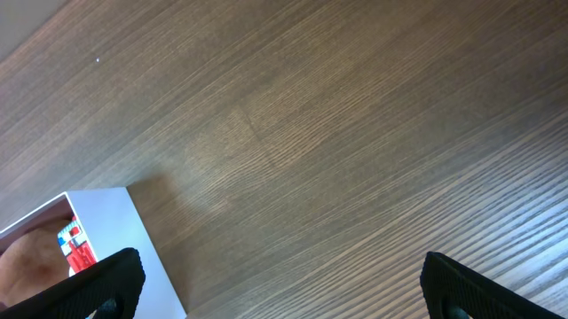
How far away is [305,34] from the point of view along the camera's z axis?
35.8 centimetres

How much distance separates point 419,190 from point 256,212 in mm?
193

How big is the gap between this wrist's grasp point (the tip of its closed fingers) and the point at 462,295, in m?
0.05

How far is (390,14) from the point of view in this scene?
0.34m

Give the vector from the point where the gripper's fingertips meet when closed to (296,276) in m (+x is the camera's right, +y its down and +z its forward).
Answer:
(0.019, 0.108, 0.251)

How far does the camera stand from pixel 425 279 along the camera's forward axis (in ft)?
0.30

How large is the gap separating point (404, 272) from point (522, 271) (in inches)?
4.72

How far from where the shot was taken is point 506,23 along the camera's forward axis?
31.8cm

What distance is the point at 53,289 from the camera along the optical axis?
6.5 cm

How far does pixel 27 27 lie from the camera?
42.8 centimetres

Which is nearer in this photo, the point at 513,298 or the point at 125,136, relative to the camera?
the point at 513,298

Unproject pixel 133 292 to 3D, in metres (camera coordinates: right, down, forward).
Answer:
(-0.047, 0.042, 0.090)

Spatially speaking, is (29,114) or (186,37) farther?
(29,114)

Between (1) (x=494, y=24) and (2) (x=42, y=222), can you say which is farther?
(2) (x=42, y=222)

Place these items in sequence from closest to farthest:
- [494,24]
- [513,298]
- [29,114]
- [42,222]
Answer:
1. [513,298]
2. [494,24]
3. [42,222]
4. [29,114]

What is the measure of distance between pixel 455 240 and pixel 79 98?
20.64 inches

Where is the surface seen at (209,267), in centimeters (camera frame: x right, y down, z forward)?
(-9.1, 13.8, 36.5)

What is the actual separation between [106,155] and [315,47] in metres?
0.32

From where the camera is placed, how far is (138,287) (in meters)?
0.09

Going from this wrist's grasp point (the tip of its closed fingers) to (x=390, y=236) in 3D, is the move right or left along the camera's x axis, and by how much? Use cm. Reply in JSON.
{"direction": "right", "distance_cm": 12.6}

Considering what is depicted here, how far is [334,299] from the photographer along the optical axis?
337 mm

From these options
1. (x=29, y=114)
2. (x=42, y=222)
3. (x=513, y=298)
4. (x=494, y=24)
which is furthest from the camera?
(x=29, y=114)

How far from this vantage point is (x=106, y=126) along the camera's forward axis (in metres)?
0.40

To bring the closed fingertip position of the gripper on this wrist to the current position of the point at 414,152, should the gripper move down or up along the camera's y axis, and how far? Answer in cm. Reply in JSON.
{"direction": "up", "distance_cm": 4.1}

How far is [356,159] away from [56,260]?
1.220 feet

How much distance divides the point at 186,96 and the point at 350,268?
299 mm

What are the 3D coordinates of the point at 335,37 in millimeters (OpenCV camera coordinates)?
(66, -148, 351)
